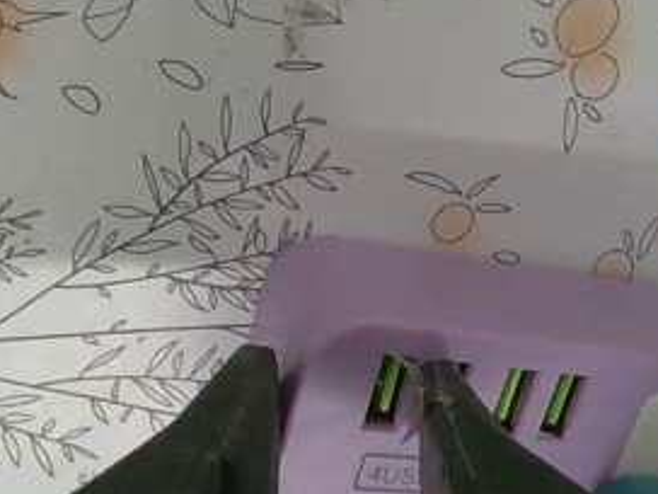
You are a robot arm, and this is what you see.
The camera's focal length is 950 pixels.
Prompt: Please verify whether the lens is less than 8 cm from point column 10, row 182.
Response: No.

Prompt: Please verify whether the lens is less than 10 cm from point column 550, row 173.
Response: No.

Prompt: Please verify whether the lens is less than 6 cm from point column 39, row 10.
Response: No.

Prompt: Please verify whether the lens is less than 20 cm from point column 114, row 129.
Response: Yes.

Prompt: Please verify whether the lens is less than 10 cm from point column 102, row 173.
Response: No.

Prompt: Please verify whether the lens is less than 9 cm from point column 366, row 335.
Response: No.

